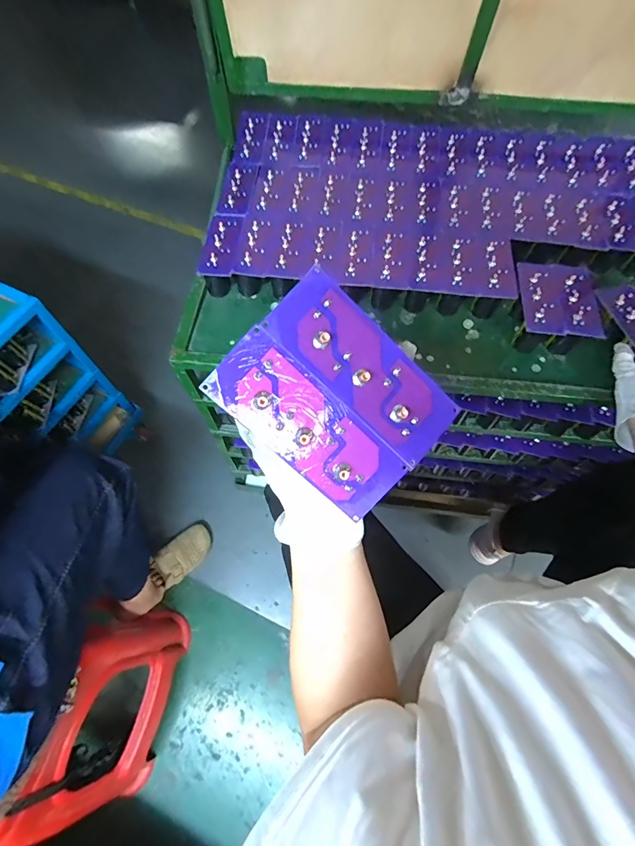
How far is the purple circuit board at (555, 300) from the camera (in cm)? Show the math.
Edges: (521, 302), (598, 302)
Physical size: about 11.3 cm
Size in the image = 598 - 521 = 77 px
Focal length: about 390 px
Depth = focal length * physical size / size in the image = 390 * 11.3 / 77 = 57.2 cm
